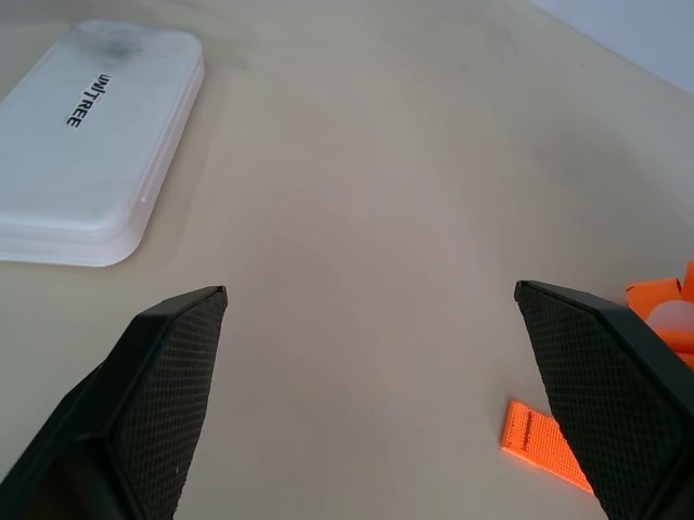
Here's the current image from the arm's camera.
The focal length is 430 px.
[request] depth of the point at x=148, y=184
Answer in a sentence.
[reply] As far as I can tell, the point at x=148, y=184 is 203 millimeters from the camera.
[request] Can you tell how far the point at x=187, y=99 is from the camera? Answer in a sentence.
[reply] The distance from the camera to the point at x=187, y=99 is 251 millimeters.
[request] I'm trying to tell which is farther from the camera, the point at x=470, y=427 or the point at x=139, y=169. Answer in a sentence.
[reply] Of the point at x=470, y=427 and the point at x=139, y=169, the one farther from the camera is the point at x=139, y=169.
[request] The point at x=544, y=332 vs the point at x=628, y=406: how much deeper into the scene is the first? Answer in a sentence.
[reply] Along the optical axis, the point at x=544, y=332 is offset behind the point at x=628, y=406 by 25 millimeters.
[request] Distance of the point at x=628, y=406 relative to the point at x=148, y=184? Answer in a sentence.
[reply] Taking depth into account, the point at x=148, y=184 and the point at x=628, y=406 are 202 millimeters apart.
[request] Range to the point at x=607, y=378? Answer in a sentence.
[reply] In camera coordinates, the point at x=607, y=378 has a depth of 69 millimeters.
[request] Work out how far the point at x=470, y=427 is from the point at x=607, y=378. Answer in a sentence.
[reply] The point at x=470, y=427 and the point at x=607, y=378 sit about 115 millimeters from each other.
